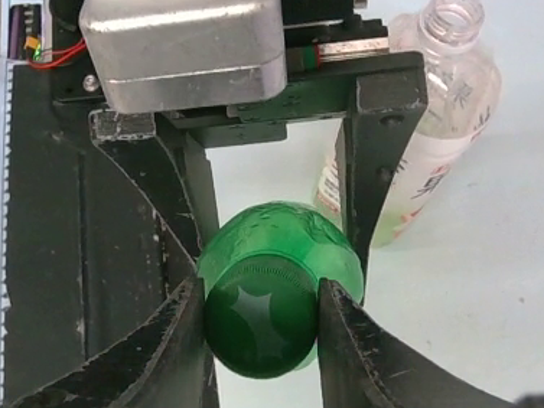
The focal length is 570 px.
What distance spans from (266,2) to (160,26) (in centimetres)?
2.2

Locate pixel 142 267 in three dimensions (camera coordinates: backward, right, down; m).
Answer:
(-0.441, -0.102, 0.050)

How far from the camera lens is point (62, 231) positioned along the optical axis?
17.58 inches

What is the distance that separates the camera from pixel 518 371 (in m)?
0.423

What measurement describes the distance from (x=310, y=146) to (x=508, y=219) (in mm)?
178

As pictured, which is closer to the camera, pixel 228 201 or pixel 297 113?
pixel 297 113

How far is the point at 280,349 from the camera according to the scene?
138 millimetres

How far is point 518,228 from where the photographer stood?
1.546 feet

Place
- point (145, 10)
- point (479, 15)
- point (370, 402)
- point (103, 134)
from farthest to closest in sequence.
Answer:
point (479, 15), point (103, 134), point (145, 10), point (370, 402)

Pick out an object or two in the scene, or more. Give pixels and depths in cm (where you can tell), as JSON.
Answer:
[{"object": "clear bottle", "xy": [433, 114]}, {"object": "green cap", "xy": [260, 313], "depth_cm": 13.7}]

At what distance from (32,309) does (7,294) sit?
2.3 centimetres

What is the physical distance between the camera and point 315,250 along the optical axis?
19.1 centimetres

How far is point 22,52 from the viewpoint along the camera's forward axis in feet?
1.683

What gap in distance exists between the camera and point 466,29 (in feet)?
0.881

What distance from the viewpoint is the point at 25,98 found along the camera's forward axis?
0.493 m

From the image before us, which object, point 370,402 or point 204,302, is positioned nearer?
point 370,402

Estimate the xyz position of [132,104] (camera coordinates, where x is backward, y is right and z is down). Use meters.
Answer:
(-0.129, -0.032, -0.023)

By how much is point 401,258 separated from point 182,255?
0.176m
